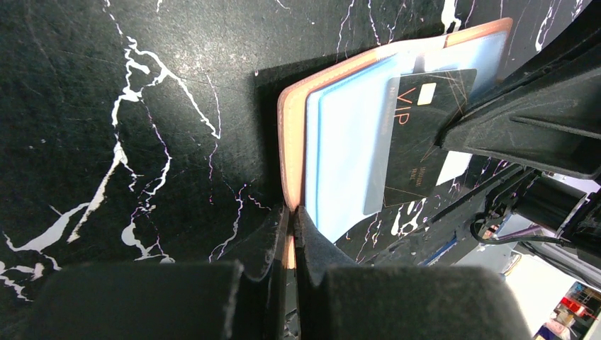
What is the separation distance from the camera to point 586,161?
16.1cm

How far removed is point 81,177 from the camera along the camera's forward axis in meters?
0.091

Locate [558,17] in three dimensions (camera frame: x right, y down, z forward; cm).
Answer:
(20.6, -12.1, 23.6)

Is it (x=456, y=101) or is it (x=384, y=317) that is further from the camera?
(x=456, y=101)

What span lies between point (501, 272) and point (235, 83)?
84.3cm

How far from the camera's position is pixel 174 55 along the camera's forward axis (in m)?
0.090

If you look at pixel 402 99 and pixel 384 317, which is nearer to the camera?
pixel 384 317

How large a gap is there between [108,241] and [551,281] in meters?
3.090

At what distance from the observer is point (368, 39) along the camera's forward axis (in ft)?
0.432

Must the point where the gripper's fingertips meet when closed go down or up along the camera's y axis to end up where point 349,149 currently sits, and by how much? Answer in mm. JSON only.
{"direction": "up", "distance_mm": 28}

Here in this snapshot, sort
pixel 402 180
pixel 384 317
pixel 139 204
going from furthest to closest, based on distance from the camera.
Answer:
pixel 402 180 → pixel 139 204 → pixel 384 317

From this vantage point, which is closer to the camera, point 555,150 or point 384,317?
point 384,317

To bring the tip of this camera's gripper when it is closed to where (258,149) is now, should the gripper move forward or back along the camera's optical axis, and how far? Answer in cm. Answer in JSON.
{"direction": "back", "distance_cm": 2.5}

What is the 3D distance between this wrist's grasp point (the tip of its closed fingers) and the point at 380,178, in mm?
58

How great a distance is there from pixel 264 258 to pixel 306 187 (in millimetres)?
56

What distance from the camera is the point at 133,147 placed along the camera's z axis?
0.313 ft

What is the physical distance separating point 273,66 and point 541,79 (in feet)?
0.443

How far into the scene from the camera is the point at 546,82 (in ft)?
0.480

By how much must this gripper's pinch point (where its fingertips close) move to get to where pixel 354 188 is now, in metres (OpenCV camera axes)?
(0.034, -0.009, 0.012)

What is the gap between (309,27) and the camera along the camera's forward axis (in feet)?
0.367

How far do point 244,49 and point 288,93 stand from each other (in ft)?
0.068

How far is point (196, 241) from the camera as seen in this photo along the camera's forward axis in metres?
0.129

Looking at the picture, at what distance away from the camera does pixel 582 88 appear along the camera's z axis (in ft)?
0.477

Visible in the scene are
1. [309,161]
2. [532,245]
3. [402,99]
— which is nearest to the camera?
[309,161]

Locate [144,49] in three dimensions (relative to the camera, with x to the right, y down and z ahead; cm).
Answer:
(-4.2, -3.4, 8.5)

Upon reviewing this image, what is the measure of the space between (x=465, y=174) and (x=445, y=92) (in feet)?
0.496

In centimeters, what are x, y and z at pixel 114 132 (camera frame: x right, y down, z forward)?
(-5.4, -1.2, 9.0)
